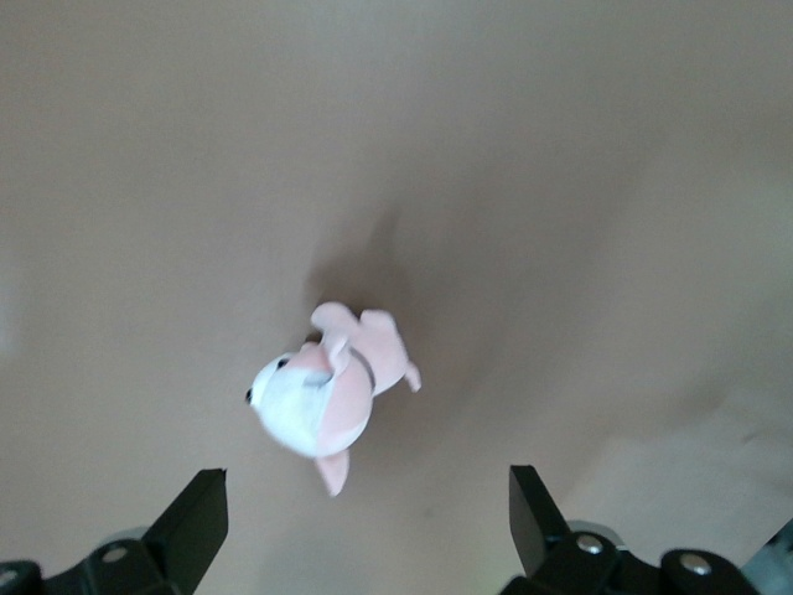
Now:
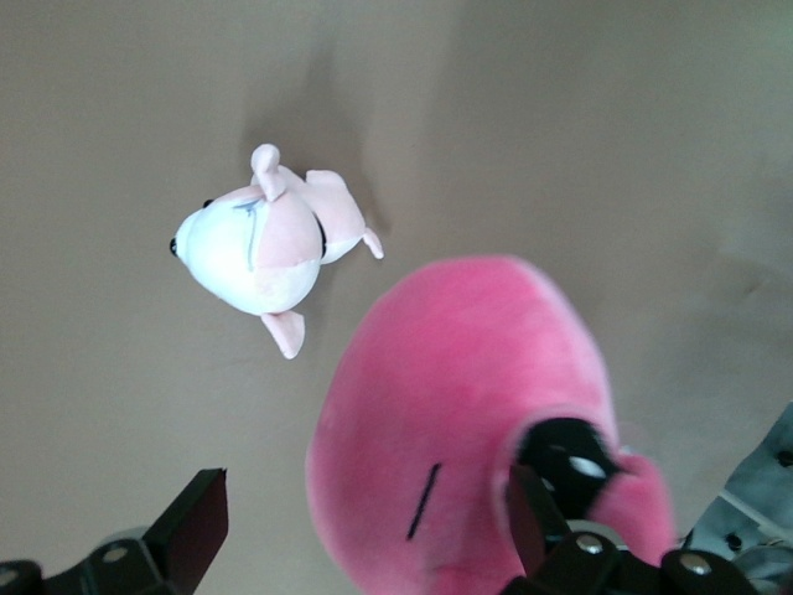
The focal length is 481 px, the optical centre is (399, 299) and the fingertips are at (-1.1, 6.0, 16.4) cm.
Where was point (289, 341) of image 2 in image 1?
[336, 480]
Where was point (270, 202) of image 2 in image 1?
[336, 377]
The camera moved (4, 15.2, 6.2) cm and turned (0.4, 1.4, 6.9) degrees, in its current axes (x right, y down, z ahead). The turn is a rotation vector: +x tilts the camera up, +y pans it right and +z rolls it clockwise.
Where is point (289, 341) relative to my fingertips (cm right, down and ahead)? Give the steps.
Same point in image 1: (336, 480)
Lens distortion: small
Corrected for the turn = (336, 480) rotated by (-0.4, -1.4, -6.9) degrees = (346, 491)
Disparity in y = 491 − 341 = 150 px
Pixels from centre = 491 − 299 = 192 px
Depth = (focal length × move down − pixels from centre × move ahead) / disparity = (481 × 15.2 − 192 × 6.2) / 150 = (7311.2 − 1190.4) / 150 = 6120.8 / 150 = 40.8 cm
Right of the camera = (x − centre x) × depth / focal length = (289 − 399) × 40.8 / 481 = -9.3 cm
Down from the camera = (y − centre y) × depth / focal length = (341 − 299) × 40.8 / 481 = 3.6 cm
From the fingertips = (right, down, depth) − fingertips = (-9.3, 3.6, 40.8) − (-1.1, 6.0, 16.4) = (-8.2, -2.4, 24.4) cm
Between the fingers? no
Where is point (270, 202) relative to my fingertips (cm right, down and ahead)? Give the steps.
Same point in image 1: (336, 377)
Lens distortion: small
Corrected for the turn = (336, 377) rotated by (-0.4, -1.4, -6.9) degrees = (334, 388)
Disparity in y = 388 − 202 = 186 px
Pixels from centre = 388 − 299 = 89 px
Depth = (focal length × move down − pixels from centre × move ahead) / disparity = (481 × 15.2 − 89 × 6.2) / 186 = (7311.2 − 551.8) / 186 = 6759.4 / 186 = 36.3 cm
Right of the camera = (x − centre x) × depth / focal length = (270 − 399) × 36.3 / 481 = -9.7 cm
Down from the camera = (y − centre y) × depth / focal length = (202 − 299) × 36.3 / 481 = -7.3 cm
From the fingertips = (right, down, depth) − fingertips = (-9.7, -7.3, 36.3) − (-1.1, 6.0, 16.4) = (-8.6, -13.3, 19.9) cm
Between the fingers? no
